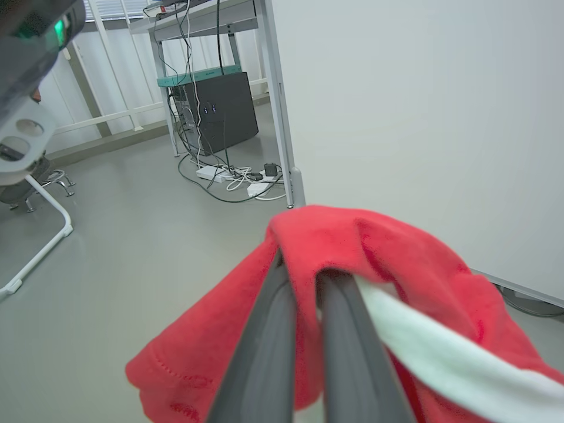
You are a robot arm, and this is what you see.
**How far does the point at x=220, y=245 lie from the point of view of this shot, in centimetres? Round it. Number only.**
110

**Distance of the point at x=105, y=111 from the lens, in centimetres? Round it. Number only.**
257

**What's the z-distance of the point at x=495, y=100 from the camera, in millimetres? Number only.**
491

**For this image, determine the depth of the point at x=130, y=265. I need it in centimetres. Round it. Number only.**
110

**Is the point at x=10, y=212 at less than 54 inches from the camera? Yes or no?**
no

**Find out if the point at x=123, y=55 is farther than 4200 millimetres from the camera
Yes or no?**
no

